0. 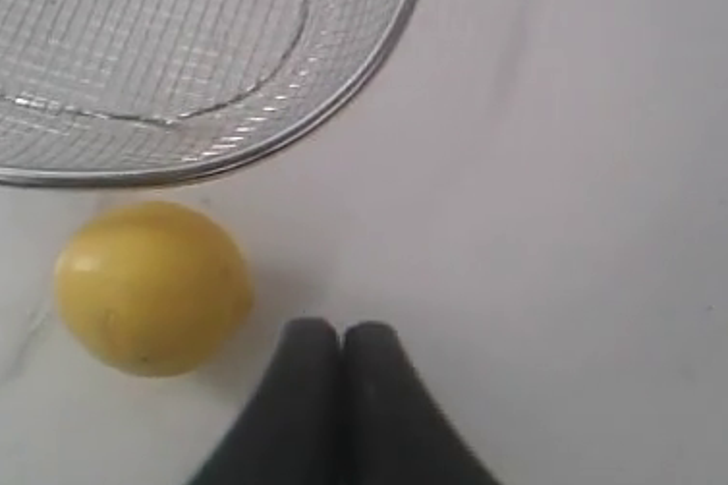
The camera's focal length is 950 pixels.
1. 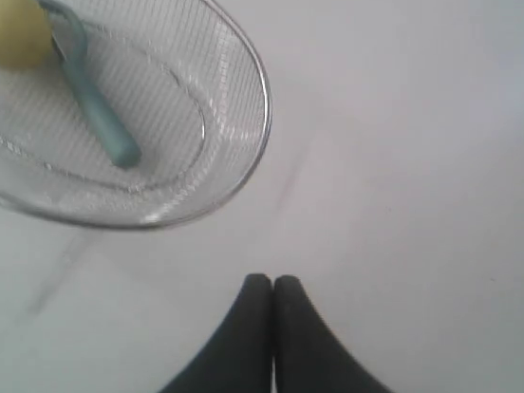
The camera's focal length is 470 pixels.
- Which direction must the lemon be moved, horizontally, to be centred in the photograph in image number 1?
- Right.
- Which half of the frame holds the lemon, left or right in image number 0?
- Left.
